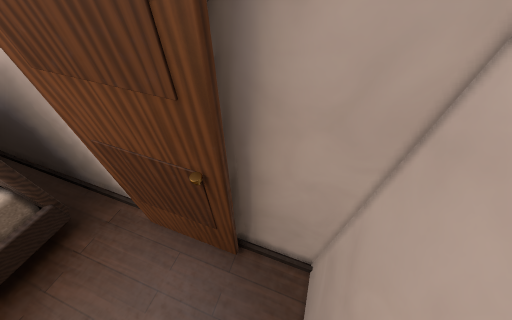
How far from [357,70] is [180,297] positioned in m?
1.712

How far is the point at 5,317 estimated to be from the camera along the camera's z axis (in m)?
1.288

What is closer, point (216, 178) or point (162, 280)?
point (216, 178)

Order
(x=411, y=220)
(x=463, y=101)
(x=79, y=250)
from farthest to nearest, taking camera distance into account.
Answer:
(x=79, y=250) > (x=411, y=220) > (x=463, y=101)

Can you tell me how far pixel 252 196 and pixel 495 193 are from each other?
903 mm

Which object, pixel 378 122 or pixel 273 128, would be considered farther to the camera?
pixel 273 128

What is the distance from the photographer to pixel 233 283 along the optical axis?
1451mm

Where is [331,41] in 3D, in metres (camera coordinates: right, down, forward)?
(0.183, -0.287, 0.465)

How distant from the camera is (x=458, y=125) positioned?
1.427 feet

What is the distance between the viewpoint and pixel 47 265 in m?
1.501

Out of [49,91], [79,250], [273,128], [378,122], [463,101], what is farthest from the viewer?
[79,250]

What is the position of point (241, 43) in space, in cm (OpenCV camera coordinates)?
(-4.1, -32.6, 53.8)

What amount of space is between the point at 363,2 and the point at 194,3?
1.141 ft

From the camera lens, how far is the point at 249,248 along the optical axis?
1.576 m

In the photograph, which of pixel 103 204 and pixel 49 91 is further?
pixel 103 204

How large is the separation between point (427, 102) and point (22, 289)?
255.5 cm

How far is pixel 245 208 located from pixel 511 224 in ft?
3.530

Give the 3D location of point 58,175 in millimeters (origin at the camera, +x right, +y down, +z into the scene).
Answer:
(-2040, 160, 1985)

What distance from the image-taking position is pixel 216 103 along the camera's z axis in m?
0.572

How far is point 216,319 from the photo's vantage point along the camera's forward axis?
1308 millimetres

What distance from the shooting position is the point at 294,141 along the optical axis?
0.720m

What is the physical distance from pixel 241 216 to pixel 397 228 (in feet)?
3.155

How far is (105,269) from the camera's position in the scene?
1493 millimetres
